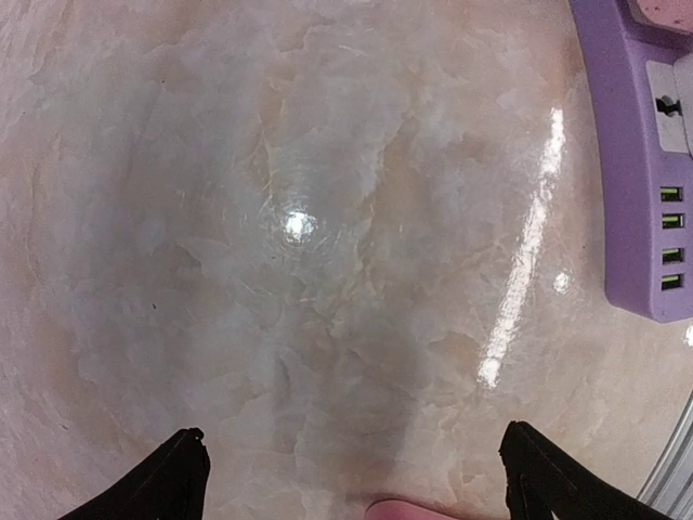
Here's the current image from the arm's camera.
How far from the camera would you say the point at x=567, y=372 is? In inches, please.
Roughly 5.5 in from the viewpoint.
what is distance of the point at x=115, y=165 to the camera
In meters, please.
Close to 0.144 m.
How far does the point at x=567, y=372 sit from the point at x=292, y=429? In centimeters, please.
Approximately 12.0 cm.
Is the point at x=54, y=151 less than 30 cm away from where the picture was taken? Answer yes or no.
yes
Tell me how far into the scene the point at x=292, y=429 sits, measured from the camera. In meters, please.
Roughly 0.151 m.
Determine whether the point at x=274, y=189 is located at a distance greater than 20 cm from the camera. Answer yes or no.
no
